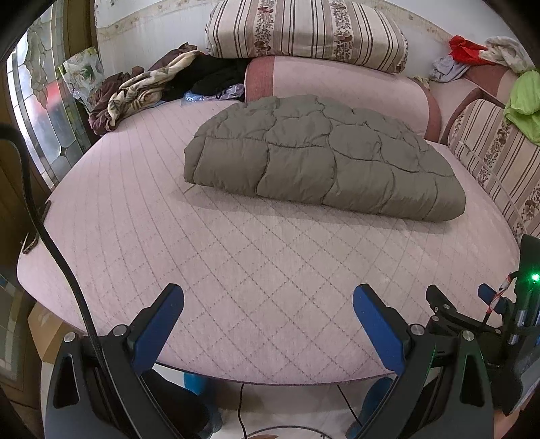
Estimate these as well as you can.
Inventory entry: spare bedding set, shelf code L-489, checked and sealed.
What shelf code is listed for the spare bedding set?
L-489
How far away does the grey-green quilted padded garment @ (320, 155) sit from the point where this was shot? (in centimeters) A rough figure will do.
28 cm
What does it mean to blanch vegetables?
Boil them briefly, then cool them in ice water.
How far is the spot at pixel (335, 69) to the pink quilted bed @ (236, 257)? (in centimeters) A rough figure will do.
73 cm
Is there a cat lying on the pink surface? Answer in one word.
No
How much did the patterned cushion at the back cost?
The photo can't show what the cushion cost.
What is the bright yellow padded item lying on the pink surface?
It's dark grey-green, not yellow; it looks like a folded padded fabric item.
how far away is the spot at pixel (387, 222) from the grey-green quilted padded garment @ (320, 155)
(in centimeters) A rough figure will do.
17 cm
